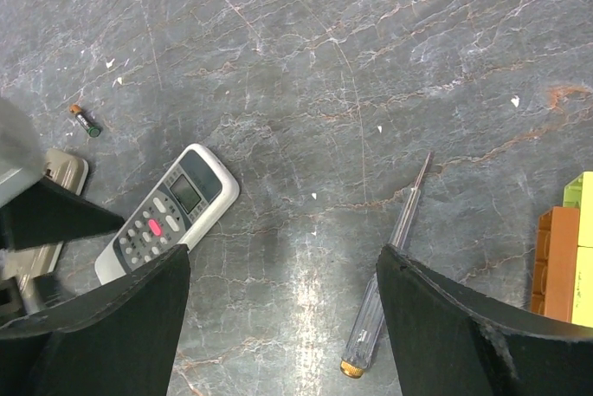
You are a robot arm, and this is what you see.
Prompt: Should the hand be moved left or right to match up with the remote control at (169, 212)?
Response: The side of the gripper that the remote control at (169, 212) is on is the left.

